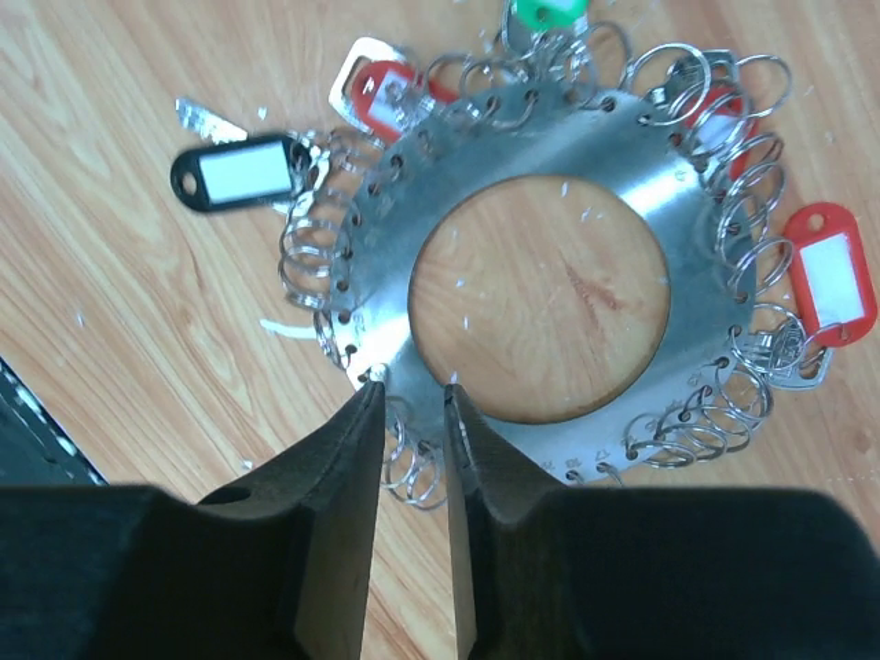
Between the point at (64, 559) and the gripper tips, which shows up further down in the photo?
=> the point at (64, 559)
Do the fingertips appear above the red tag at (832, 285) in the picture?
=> no
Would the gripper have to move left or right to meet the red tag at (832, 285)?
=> right
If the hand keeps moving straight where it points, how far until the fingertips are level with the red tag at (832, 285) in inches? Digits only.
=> 1.5
